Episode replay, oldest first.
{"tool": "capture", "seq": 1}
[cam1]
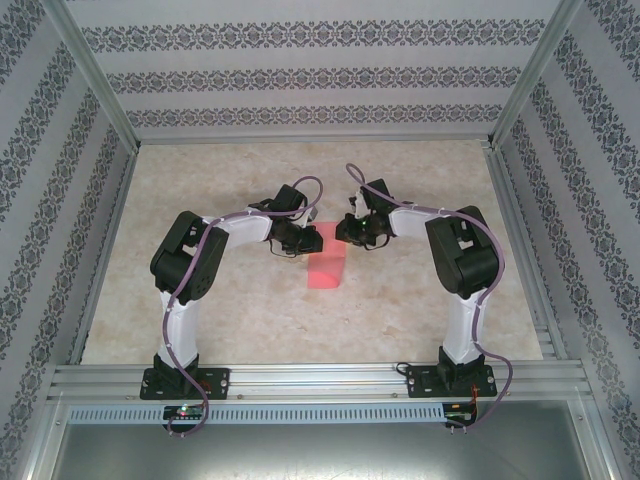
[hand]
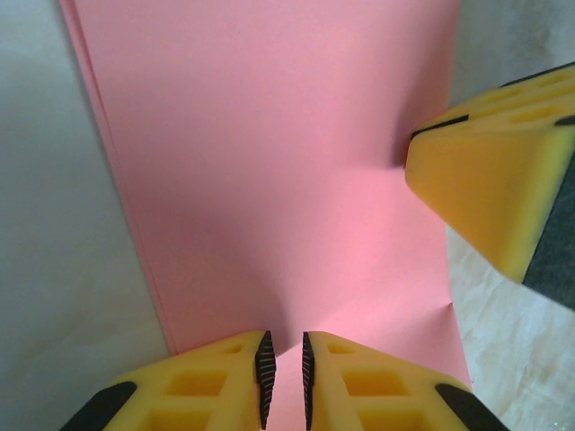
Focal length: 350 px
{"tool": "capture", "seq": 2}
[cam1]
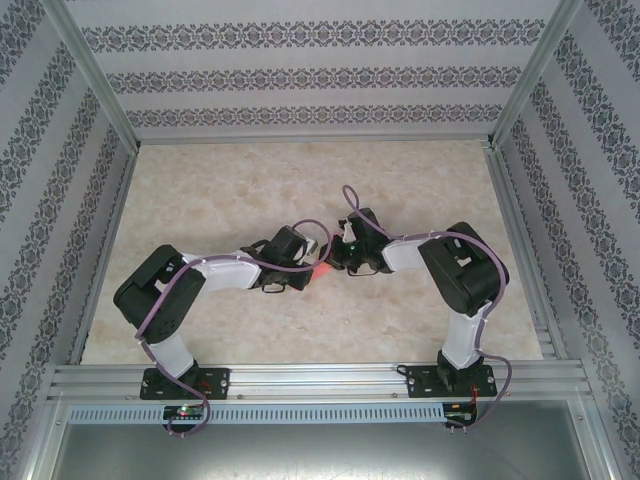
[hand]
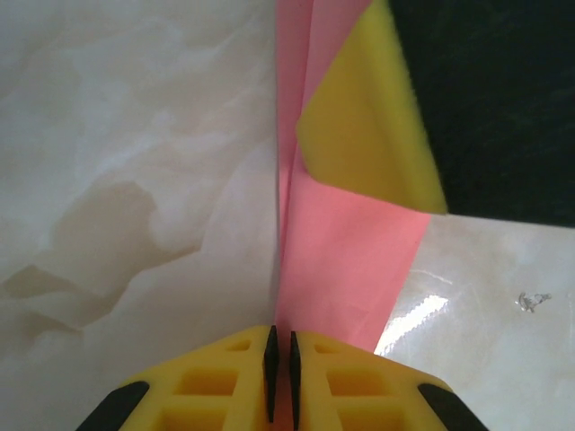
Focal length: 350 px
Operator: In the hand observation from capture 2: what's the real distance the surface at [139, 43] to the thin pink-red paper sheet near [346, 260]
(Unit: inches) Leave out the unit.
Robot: 3.1
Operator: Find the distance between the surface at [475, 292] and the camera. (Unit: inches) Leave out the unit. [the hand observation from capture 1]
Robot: 6.1
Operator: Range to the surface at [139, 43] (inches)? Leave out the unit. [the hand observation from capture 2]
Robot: 3.6
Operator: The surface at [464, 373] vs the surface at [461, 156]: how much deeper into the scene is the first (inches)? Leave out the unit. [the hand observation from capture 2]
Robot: 2.2
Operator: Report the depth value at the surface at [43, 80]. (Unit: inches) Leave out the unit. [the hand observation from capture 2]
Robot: 3.4
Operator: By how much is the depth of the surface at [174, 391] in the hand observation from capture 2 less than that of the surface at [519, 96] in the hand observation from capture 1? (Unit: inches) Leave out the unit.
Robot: 1.2
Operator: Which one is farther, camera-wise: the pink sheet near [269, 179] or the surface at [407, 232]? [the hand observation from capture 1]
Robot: surface at [407, 232]
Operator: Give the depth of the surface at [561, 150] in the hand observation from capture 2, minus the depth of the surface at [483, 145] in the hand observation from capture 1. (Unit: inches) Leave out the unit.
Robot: -1.4
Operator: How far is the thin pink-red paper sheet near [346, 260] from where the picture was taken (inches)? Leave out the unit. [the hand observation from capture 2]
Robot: 3.9
